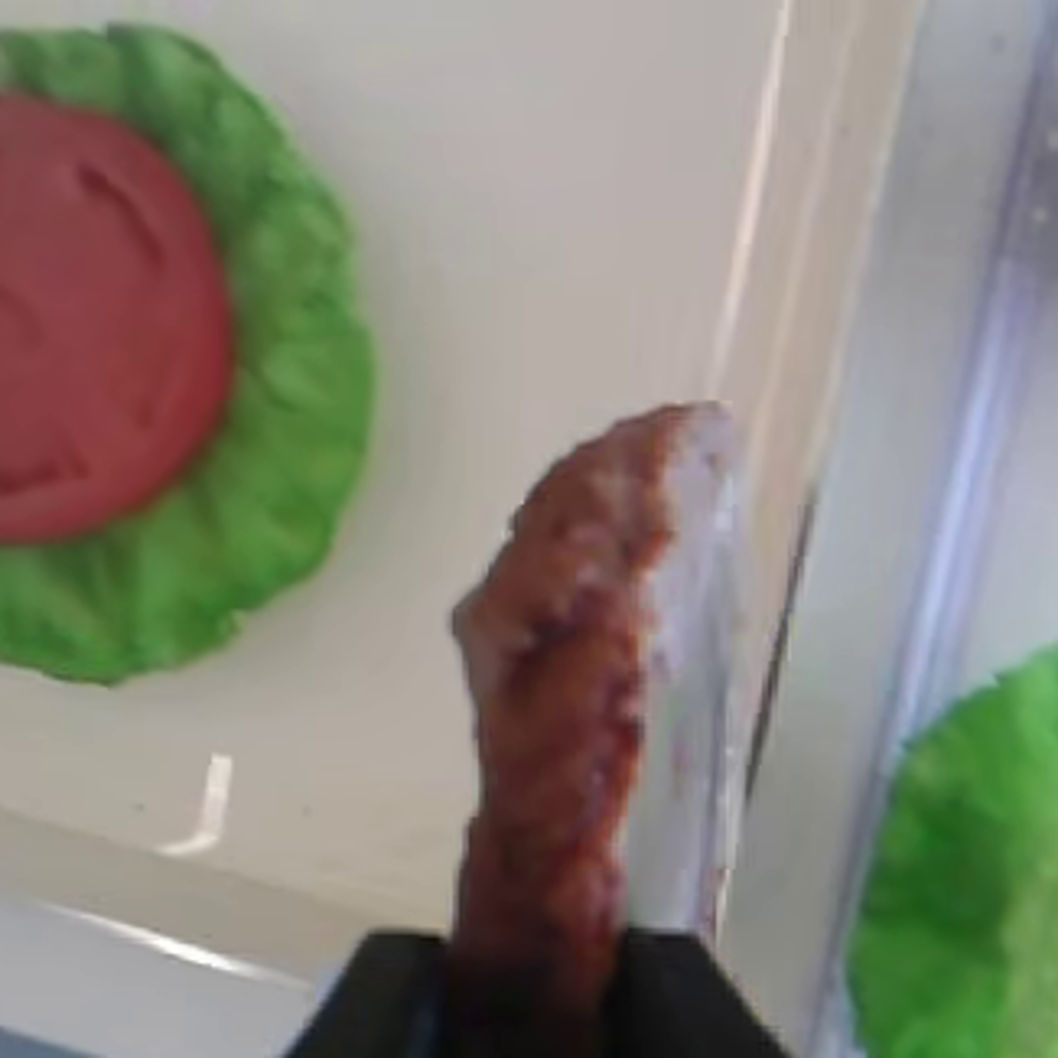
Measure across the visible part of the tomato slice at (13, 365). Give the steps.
Real size ~ 8.0 cm
Edges: (13, 96), (13, 542)
Size in pixels = 542 - 96 = 446 px
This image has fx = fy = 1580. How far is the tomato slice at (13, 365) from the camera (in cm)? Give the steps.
Depth = focal length * real size / size in pixels = 1580 * 8.0 / 446 = 28.3 cm
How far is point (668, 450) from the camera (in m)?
0.13
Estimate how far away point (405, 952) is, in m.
0.11
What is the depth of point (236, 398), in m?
0.29
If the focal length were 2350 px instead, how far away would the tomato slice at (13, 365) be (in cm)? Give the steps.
Depth = focal length * real size / size in pixels = 2350 * 8.0 / 446 = 42.2 cm
